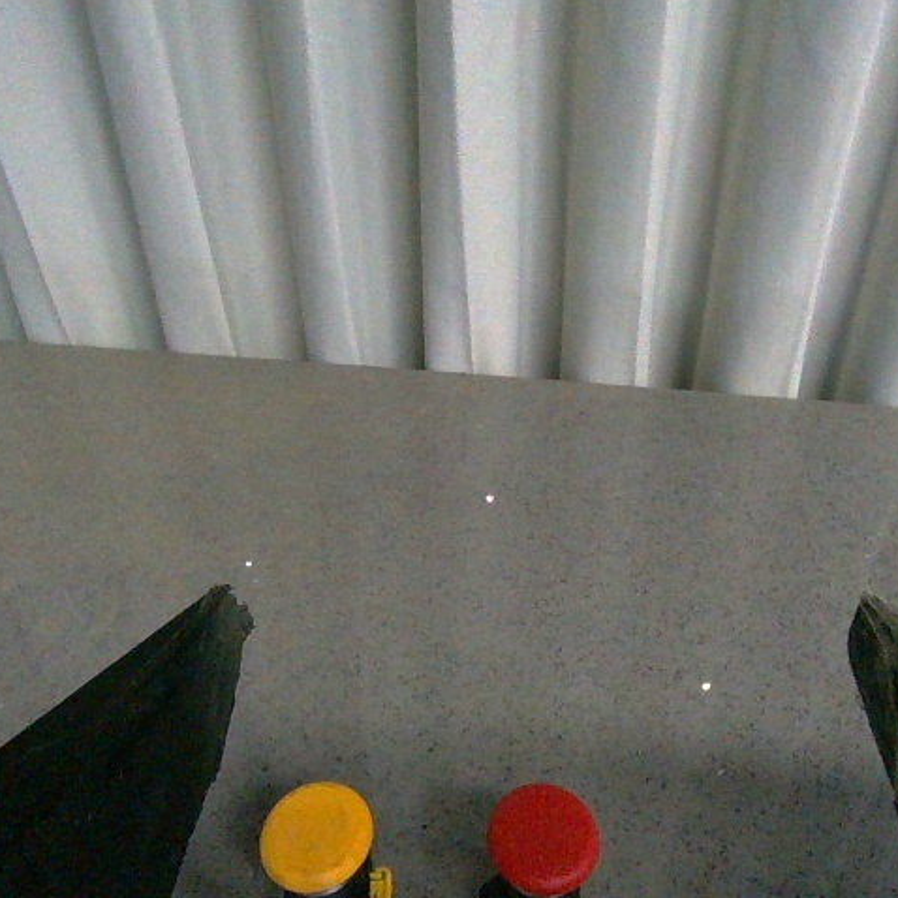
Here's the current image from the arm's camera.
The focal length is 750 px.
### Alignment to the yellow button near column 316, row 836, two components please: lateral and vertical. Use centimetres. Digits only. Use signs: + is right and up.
(-6.0, -16.5)

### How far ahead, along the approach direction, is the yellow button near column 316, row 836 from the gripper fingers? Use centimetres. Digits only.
7.5

